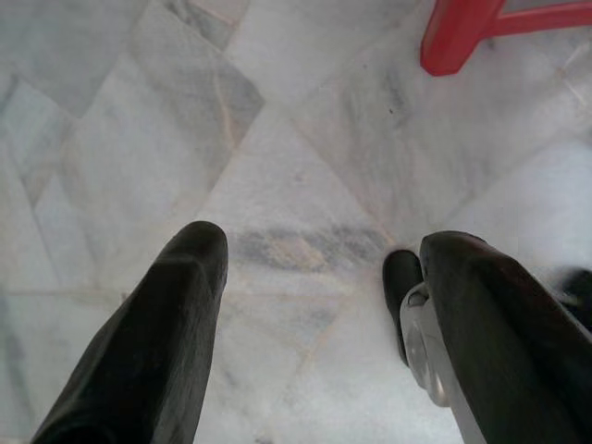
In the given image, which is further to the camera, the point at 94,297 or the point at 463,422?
the point at 94,297

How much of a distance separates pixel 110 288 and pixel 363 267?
1.613ft

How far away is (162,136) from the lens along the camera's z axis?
714mm

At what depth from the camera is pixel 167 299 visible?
0.215ft

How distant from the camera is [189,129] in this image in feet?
2.304

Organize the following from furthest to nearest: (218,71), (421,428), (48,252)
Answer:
(48,252), (218,71), (421,428)

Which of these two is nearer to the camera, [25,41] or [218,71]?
[218,71]

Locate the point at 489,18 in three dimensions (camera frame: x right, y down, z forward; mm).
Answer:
(247, -259, 477)

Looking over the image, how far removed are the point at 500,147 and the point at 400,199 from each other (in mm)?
177

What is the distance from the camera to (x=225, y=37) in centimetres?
69.4

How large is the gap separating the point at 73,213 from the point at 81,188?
0.176ft

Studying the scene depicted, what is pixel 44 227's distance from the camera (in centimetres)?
77.3

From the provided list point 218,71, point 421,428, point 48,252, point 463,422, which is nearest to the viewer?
point 463,422

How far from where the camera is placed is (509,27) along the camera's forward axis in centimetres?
49.6

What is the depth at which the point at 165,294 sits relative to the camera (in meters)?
0.066

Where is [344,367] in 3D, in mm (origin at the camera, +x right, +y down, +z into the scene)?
(79, 250, 631)

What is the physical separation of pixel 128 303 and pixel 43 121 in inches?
36.45

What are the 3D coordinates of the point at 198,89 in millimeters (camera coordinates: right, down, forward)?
(-187, -246, 701)

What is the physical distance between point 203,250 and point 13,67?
40.69 inches

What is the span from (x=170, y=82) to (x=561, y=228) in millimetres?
724

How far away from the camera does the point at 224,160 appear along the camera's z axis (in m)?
0.686

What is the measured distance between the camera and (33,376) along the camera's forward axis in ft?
2.574

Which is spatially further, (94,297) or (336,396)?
(94,297)
